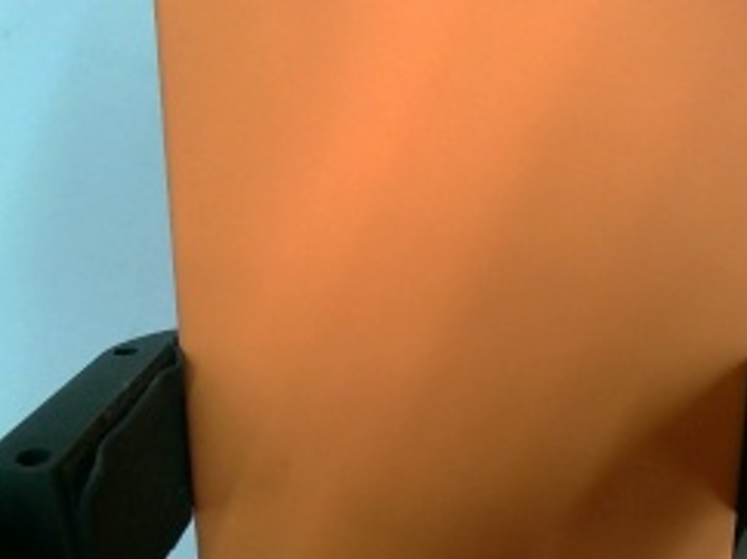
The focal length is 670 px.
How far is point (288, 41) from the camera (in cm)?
7.2
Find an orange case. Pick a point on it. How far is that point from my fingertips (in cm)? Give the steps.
Where the fingertips would meet: pixel (476, 383), depth ~ 11.2 cm
Orange case: pixel (467, 168), depth ~ 7.5 cm
Ahead = object depth - fingertip depth = 7.5 - 11.2 = -3.7 cm
Right of the fingertips ~ -0.4 cm
Down from the fingertips ~ -2.5 cm
Total distance = sqrt(ahead**2 + right**2 + down**2) = sqrt((-3.7)**2 + (-0.4)**2 + (-2.5)**2) = 4.5 cm
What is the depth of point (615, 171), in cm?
7.6
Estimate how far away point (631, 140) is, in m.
0.07
